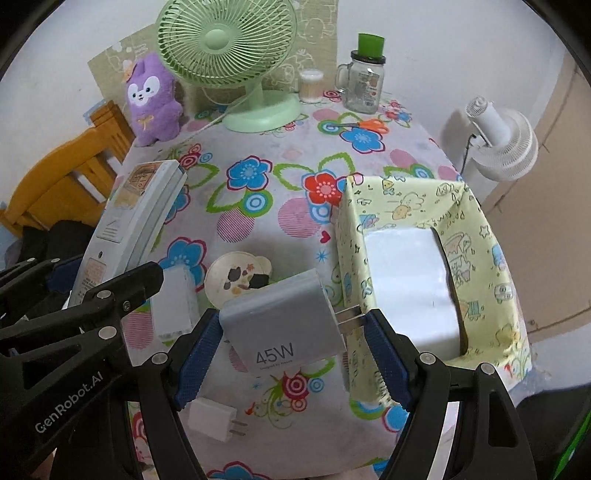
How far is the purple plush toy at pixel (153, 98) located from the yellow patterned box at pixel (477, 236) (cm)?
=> Looks like 60.4cm.
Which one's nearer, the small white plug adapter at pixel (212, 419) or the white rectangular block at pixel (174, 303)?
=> The small white plug adapter is nearer.
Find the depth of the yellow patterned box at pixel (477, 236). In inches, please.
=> Approximately 7.3in.
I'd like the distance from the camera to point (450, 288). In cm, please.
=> About 23.9cm from the camera.
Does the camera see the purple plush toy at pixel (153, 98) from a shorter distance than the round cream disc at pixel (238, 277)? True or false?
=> False
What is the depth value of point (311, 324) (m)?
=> Point (311, 324) sits about 0.107m away.
